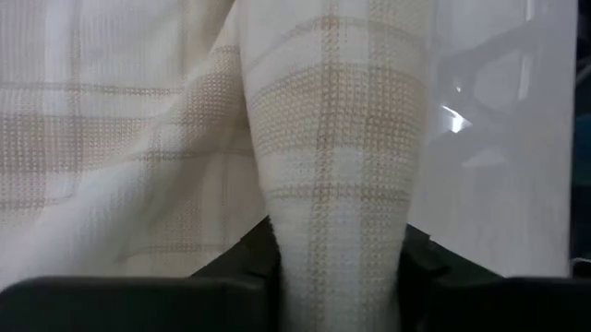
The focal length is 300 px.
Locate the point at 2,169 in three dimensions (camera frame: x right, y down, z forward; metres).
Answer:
(-0.108, 0.000, 0.108)

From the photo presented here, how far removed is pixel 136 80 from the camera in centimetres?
12.6

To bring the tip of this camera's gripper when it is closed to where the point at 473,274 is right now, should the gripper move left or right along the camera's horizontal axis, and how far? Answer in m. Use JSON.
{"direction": "right", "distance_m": 0.025}

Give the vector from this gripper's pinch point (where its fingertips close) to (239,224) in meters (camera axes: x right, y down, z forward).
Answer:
(-0.036, 0.005, 0.022)

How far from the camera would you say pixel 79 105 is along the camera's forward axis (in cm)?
11.7

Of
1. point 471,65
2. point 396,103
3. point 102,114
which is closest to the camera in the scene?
point 396,103

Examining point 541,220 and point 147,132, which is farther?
point 541,220

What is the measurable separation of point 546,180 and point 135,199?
266mm

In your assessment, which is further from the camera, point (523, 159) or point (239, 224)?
point (523, 159)

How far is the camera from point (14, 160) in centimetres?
10.9

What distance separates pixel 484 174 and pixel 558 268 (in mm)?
98

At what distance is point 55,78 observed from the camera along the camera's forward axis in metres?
0.115

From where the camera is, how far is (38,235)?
10.9cm

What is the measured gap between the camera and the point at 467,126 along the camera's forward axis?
188mm

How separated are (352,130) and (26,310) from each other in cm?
6.3

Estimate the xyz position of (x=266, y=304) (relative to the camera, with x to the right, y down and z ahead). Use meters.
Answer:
(-0.006, 0.027, 0.060)

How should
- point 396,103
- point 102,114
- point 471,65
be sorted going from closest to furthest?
point 396,103 < point 102,114 < point 471,65

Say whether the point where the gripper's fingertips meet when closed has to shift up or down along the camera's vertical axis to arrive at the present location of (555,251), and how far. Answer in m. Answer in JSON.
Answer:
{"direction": "down", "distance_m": 0.040}

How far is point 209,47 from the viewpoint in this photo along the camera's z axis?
134 mm

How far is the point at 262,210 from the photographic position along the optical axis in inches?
5.31

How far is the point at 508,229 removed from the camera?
19.5cm

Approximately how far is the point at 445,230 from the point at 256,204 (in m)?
0.113

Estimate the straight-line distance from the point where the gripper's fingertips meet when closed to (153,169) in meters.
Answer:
0.070

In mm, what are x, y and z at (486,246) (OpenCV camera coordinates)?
(117, 48, 185)

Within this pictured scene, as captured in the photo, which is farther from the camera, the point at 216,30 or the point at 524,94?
the point at 524,94

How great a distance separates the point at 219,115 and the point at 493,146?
0.582ft

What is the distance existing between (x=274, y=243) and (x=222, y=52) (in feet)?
0.308
